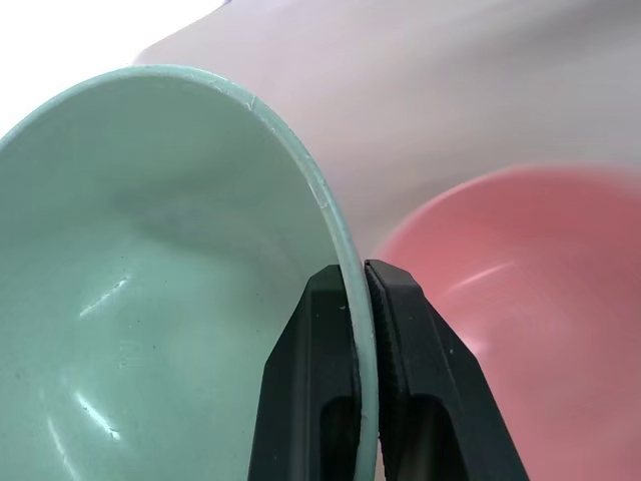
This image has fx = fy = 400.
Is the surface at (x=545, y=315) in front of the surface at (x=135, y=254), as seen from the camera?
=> no
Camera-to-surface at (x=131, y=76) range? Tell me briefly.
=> That's 0.093 m.
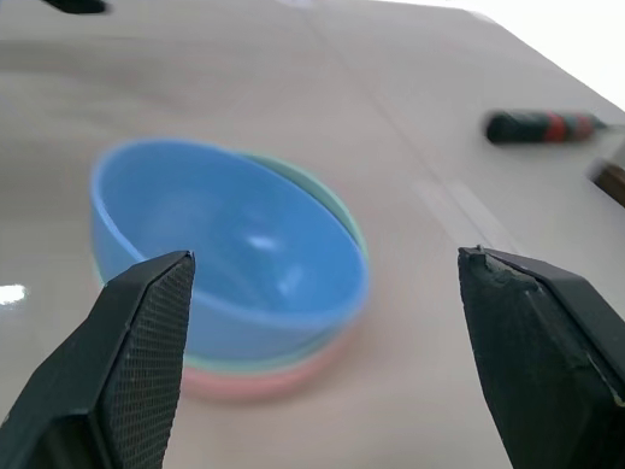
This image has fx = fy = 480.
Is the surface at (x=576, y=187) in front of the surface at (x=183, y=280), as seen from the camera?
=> no
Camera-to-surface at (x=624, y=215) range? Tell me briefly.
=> That's 0.458 m.
